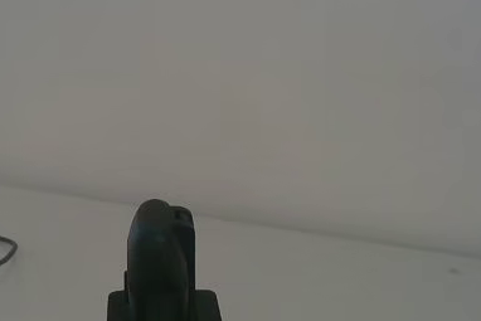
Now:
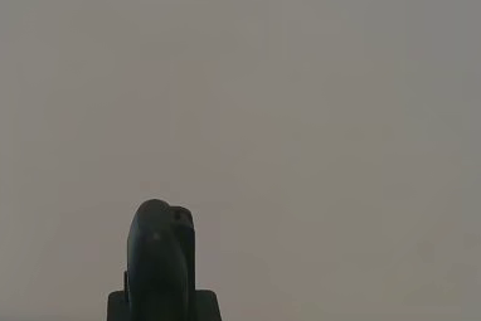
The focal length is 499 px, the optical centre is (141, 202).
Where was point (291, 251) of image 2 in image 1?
[169, 116]
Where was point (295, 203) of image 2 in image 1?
[180, 71]
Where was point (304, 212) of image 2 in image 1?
[186, 81]
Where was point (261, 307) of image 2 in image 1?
[135, 165]
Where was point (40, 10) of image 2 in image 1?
out of view
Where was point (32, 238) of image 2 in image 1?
out of view
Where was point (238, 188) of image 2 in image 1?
[132, 49]
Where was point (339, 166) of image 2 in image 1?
[224, 42]
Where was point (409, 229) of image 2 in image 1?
[270, 108]
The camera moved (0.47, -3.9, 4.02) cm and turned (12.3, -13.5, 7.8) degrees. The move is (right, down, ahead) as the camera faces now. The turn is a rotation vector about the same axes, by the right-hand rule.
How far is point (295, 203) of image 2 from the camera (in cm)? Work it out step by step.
In image 1: (180, 71)
Lens distortion: small
With the camera's turn undone = (180, 71) rotated by (-12.3, 13.5, -7.8) degrees = (288, 166)
Disparity in y = 166 - 203 = -37 px
Pixels from centre = 166 - 202 = -36 px
Depth = (focal length * move down - pixels from centre * move ahead) / disparity = (499 * (-3.9) - (-36) * 4.02) / (-37) = (-1946.1 - (-144.72)) / (-37) = -1801.38 / (-37) = 48.7 cm
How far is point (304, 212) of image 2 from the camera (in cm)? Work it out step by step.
In image 1: (186, 81)
Lens distortion: small
With the camera's turn undone = (186, 81) rotated by (-12.3, 13.5, -7.8) degrees = (296, 174)
Disparity in y = 174 - 212 = -38 px
Pixels from centre = 174 - 202 = -28 px
Depth = (focal length * move down - pixels from centre * move ahead) / disparity = (499 * (-3.9) - (-28) * 4.02) / (-38) = (-1946.1 - (-112.56)) / (-38) = -1833.54 / (-38) = 48.3 cm
